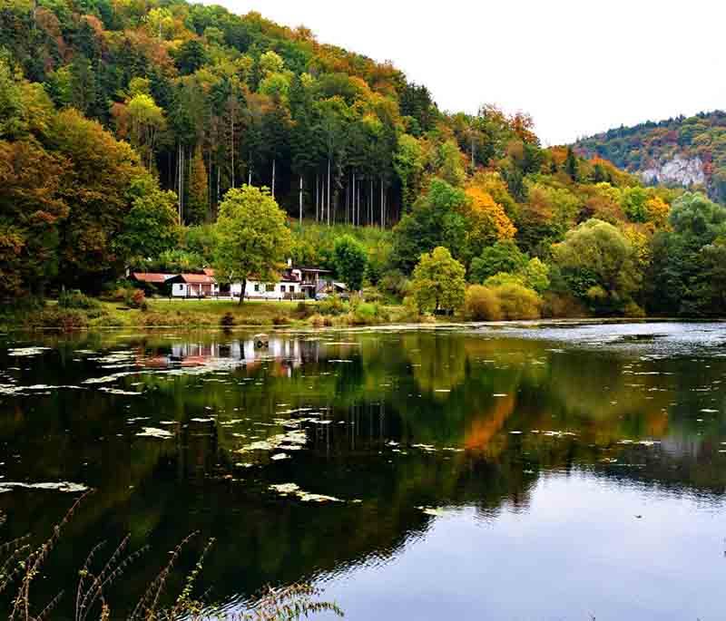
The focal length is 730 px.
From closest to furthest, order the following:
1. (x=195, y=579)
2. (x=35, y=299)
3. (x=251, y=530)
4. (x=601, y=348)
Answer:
(x=195, y=579) → (x=251, y=530) → (x=601, y=348) → (x=35, y=299)

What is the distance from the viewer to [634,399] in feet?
72.4

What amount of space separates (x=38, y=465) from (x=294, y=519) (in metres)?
6.19

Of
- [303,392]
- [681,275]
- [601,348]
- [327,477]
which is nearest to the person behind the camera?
[327,477]

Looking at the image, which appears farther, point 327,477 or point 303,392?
point 303,392

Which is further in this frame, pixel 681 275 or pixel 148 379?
pixel 681 275

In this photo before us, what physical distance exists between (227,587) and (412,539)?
2.82m

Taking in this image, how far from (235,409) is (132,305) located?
131 feet

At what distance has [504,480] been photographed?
13.2 metres

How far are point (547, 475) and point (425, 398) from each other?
8744mm

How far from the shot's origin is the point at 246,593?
28.0 feet

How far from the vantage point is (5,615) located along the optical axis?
8102 millimetres

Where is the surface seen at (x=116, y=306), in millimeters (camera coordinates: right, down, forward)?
(-18959, -279, 55875)

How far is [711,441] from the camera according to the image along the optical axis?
16.3 meters

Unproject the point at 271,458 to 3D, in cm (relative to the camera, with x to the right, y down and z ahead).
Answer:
(-183, 296, 1455)

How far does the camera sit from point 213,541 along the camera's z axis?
9898 mm

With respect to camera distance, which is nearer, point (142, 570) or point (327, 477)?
point (142, 570)

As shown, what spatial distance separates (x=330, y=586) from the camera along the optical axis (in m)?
8.80

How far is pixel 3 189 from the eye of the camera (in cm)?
4628

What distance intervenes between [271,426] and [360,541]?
25.9ft

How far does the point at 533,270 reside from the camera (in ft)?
257

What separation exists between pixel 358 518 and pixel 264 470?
3.23m

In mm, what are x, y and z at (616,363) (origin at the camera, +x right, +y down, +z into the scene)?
(11161, 2316, 31953)
